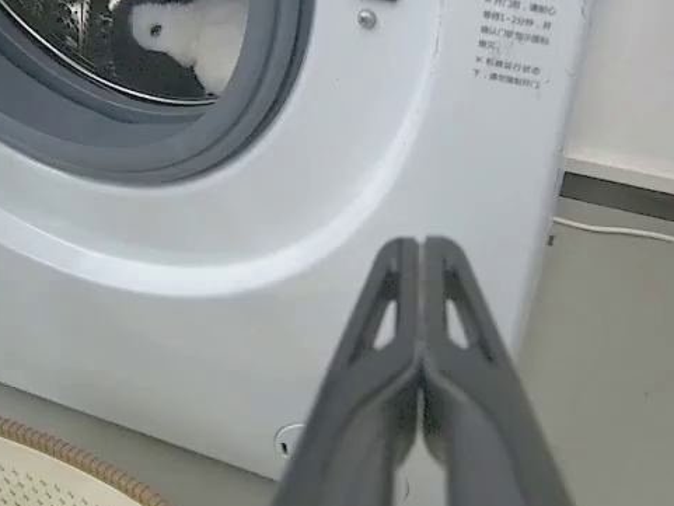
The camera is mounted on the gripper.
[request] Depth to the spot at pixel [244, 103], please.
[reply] 15.5 in, roughly.
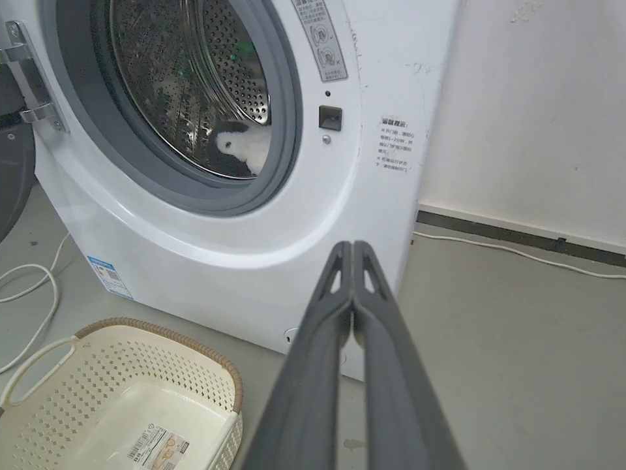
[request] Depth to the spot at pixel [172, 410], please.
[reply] 22.1 in, roughly.
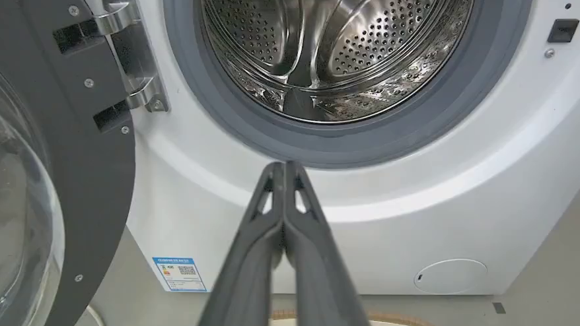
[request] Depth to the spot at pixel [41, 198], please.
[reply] 9.8 in, roughly.
